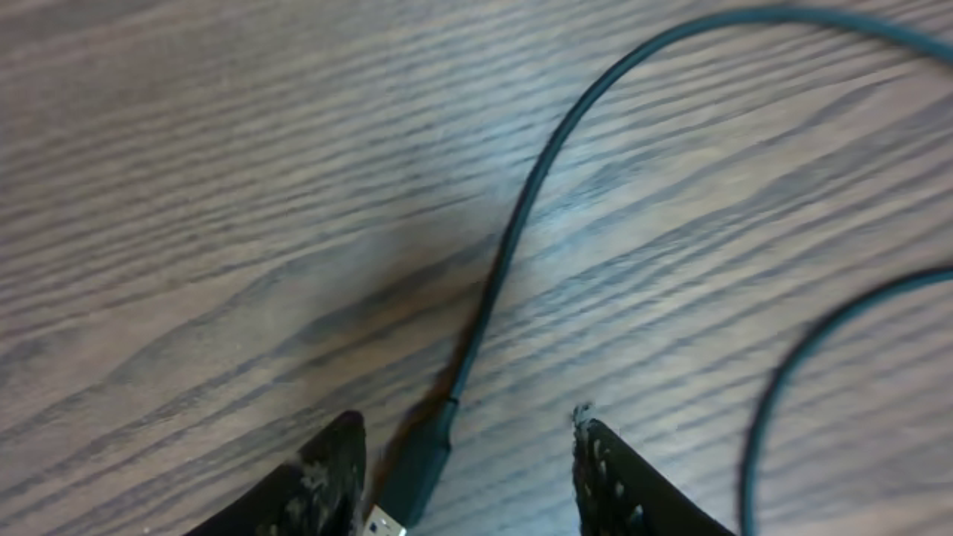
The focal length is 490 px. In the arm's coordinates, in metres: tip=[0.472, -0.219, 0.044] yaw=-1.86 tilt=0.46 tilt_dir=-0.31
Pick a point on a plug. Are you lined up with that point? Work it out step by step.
Plug: at (419, 469)
Where the gripper would land: (473, 382)
Gap right in the image ≈ -0.015 m
Gap up in the image ≈ -0.024 m
Image right, in the arm's axes = (cos(yaw), sin(yaw)) = (cos(-1.86), sin(-1.86)) = (-0.285, -0.958)
Image up, in the arm's axes = (-sin(yaw), cos(yaw)) = (0.958, -0.285)
Move = gap right · image right + gap up · image up = -0.015 · (-0.285, -0.958) + (-0.024) · (0.958, -0.285) = (-0.019, 0.021) m
Goal = tip + move = (0.472, -0.219) + (-0.019, 0.021) = (0.453, -0.198) m
Distance to move = √((-0.019)² + 0.021²) = 0.028 m
Lined up (within 0.02 m)? 0.028 ≥ 0.02, so no
